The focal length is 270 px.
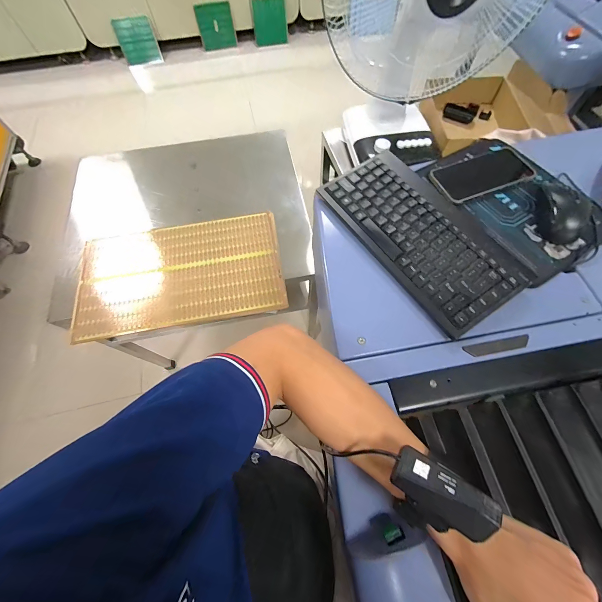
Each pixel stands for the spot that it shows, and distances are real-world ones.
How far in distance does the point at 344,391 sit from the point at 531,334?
0.871ft

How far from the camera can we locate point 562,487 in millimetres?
285

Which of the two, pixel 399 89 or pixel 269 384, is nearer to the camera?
pixel 269 384

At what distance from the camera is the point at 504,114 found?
91.1 centimetres

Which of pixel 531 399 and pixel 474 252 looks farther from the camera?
pixel 474 252

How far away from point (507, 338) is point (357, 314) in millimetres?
189

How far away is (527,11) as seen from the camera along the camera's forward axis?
56.7cm

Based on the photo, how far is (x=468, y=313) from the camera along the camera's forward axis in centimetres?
33.1

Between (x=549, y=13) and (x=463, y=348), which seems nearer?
(x=463, y=348)

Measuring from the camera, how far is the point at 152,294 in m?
0.68

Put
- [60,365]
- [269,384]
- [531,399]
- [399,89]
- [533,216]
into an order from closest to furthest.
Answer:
1. [269,384]
2. [531,399]
3. [533,216]
4. [399,89]
5. [60,365]

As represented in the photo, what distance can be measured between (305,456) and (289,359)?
32.8 cm

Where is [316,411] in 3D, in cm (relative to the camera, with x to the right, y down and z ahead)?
(1.5, 10.9, 26.3)

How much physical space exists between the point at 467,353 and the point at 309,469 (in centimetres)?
34.3

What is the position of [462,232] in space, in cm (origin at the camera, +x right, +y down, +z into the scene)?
(22.7, -9.7, 37.7)

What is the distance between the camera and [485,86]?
3.055 ft

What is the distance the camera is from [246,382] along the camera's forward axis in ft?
0.75

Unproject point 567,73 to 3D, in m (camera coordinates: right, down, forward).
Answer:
(0.969, -0.826, 0.973)

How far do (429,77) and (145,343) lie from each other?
112.3 centimetres

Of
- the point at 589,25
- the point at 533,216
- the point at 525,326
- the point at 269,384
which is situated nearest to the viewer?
the point at 269,384

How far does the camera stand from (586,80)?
97.0 centimetres

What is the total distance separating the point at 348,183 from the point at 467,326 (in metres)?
0.27

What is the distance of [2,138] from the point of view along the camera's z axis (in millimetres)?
1567
